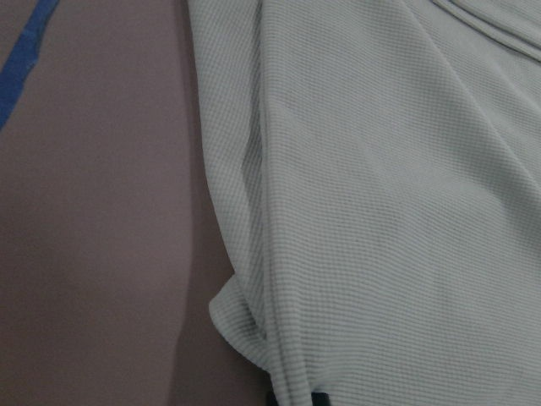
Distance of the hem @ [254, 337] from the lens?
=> 159 mm
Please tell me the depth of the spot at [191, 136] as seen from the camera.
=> 178 mm
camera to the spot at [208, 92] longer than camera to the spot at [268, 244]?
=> yes
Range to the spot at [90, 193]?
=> 159 mm
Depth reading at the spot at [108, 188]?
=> 162 mm
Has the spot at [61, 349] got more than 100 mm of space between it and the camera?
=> yes
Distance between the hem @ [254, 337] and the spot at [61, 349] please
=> 72 mm
